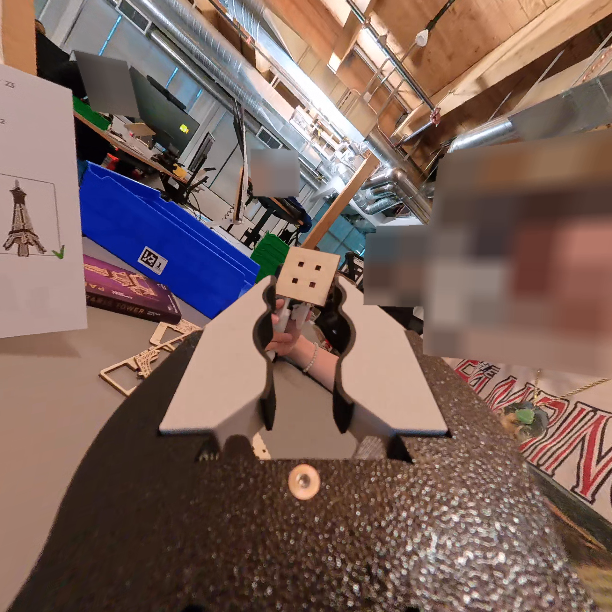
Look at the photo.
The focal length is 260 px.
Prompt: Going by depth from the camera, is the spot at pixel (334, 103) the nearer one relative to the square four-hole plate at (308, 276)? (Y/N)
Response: N

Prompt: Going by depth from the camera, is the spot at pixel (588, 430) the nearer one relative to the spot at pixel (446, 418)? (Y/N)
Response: N

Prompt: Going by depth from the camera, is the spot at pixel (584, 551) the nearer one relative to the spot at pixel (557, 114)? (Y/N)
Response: Y

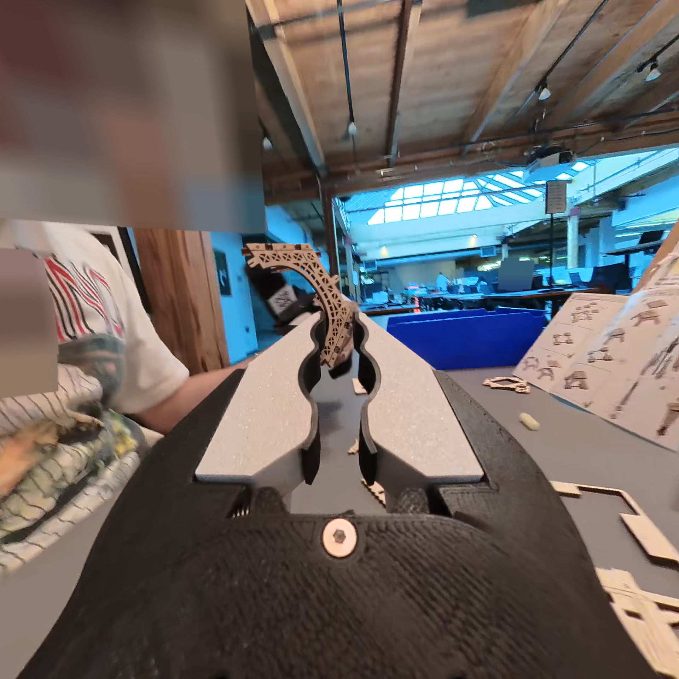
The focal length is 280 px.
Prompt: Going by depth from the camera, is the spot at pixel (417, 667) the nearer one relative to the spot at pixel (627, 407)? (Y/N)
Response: Y

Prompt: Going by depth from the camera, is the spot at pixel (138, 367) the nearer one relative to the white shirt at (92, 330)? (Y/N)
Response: N

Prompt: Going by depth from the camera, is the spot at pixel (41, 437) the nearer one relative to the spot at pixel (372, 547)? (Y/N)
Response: N

